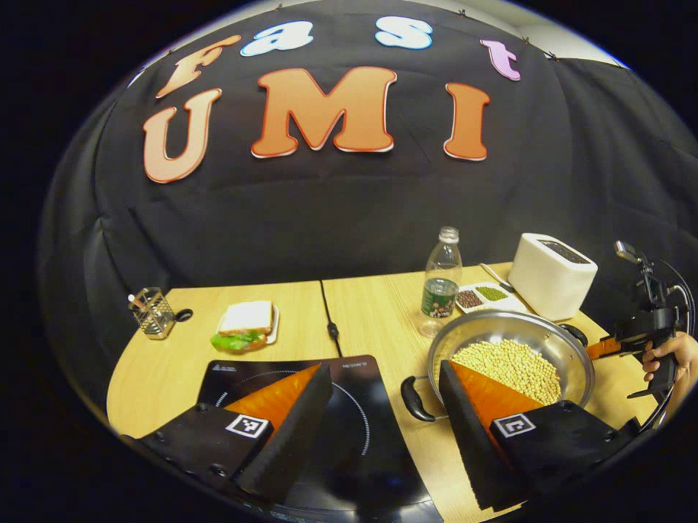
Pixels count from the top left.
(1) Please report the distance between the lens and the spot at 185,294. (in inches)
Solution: The camera is 22.7 in from the spot at 185,294.
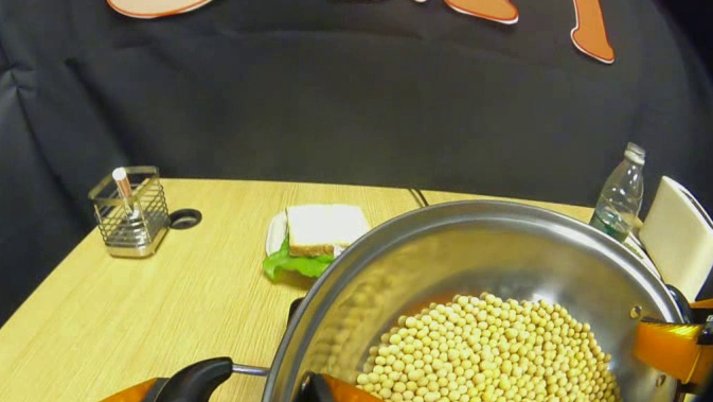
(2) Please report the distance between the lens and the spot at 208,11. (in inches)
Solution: The camera is 18.2 in from the spot at 208,11.
